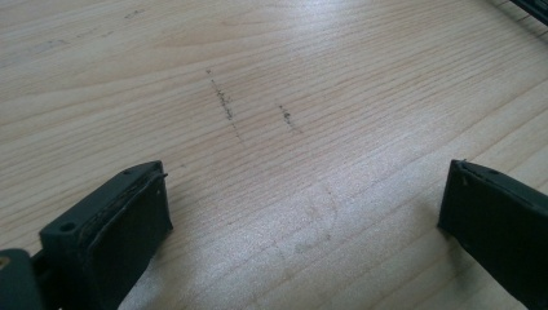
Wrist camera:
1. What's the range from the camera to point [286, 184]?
0.102 meters
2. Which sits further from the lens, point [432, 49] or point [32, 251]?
point [432, 49]
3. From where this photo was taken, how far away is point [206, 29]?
0.139 meters
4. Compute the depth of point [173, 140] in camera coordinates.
0.111 meters
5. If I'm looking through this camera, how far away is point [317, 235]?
0.094 meters
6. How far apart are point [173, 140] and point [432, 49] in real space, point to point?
0.124 meters
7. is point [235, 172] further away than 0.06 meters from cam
yes
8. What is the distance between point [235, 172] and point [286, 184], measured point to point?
0.019 meters
